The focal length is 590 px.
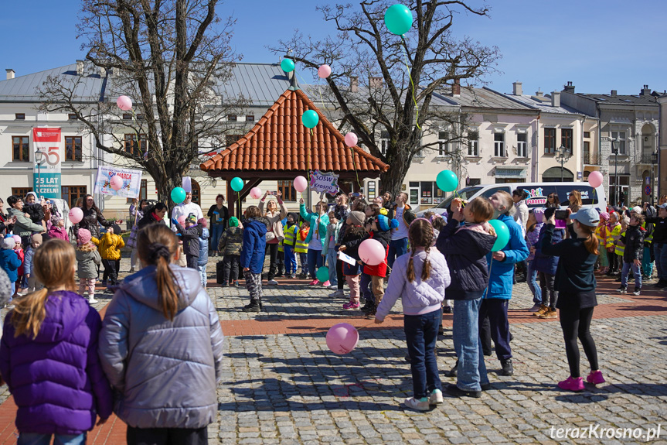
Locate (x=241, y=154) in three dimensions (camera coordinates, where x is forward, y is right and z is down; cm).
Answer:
(1661, -261, -193)

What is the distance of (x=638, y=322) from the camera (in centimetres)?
871

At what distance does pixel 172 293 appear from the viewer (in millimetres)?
2830

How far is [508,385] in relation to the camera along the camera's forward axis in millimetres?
5680

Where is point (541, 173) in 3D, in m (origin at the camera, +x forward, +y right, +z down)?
(47.47, 16.86, -3.95)

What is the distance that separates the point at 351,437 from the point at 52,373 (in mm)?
2376

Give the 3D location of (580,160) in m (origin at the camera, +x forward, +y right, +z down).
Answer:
(48.53, 20.51, -5.13)

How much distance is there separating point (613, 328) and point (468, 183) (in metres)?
37.1

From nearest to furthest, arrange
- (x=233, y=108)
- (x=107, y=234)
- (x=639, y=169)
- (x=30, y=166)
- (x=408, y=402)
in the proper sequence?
(x=408, y=402)
(x=107, y=234)
(x=233, y=108)
(x=30, y=166)
(x=639, y=169)

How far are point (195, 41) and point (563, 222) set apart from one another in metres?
15.7

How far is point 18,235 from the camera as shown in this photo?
1133 cm

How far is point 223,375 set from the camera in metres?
6.04

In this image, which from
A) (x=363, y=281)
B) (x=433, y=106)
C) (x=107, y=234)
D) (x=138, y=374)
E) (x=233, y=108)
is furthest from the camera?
(x=433, y=106)

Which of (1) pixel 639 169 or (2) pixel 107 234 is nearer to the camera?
(2) pixel 107 234

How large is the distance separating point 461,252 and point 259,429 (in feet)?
7.53

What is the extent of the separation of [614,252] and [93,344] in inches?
556

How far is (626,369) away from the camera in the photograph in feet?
20.3

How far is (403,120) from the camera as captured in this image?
73.0 feet

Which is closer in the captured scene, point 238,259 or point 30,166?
point 238,259

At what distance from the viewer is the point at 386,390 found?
556cm

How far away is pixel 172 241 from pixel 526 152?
47.4 m

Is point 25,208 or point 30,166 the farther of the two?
point 30,166

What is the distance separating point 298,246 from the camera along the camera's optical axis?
45.2 ft
